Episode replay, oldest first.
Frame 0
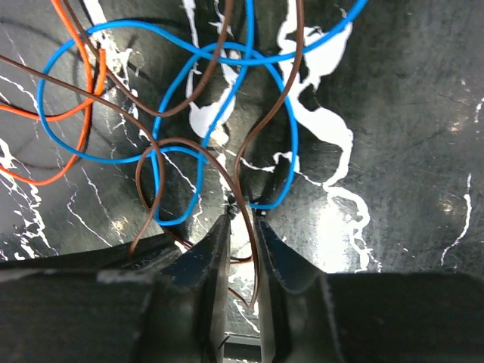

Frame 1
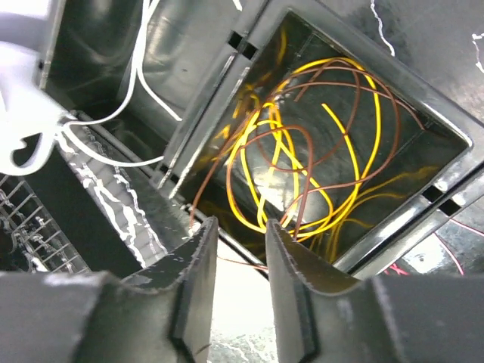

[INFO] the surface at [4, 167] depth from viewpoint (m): 0.243
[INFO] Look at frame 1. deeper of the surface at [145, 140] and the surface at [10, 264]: surface at [10, 264]
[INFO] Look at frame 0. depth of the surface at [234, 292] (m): 0.192
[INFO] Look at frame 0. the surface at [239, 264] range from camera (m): 0.175
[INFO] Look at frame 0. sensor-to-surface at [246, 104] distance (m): 0.114
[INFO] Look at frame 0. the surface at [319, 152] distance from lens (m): 0.120
